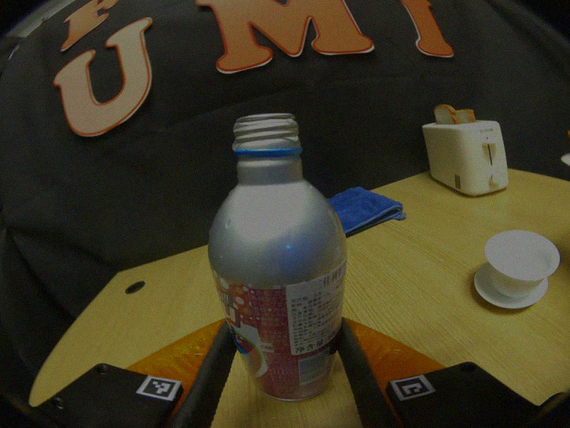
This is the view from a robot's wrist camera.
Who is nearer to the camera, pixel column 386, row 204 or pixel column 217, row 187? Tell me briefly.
Pixel column 386, row 204, it seems.
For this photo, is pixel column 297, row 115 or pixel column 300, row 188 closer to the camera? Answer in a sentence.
Pixel column 300, row 188 is closer.
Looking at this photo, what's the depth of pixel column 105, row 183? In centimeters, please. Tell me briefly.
Depth: 43.1 cm.
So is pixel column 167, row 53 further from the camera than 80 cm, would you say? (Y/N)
N
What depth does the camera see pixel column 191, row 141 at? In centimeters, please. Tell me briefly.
44.7 cm or so.
